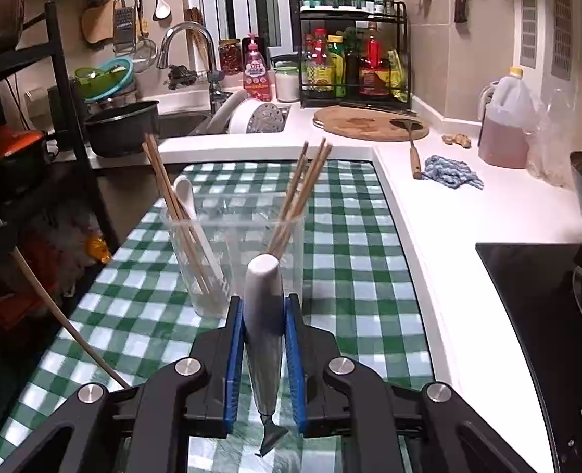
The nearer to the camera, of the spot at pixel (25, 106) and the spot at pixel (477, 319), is the spot at pixel (477, 319).
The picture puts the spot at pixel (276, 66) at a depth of one hundred sixteen centimetres.
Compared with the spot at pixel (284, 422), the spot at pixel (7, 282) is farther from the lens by thirty-two centimetres.
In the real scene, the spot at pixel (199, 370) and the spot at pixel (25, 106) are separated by one hundred twenty-nine centimetres, point to point.
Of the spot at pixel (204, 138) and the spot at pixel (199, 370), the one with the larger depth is the spot at pixel (204, 138).
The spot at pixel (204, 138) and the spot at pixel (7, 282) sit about seventy centimetres from each other.
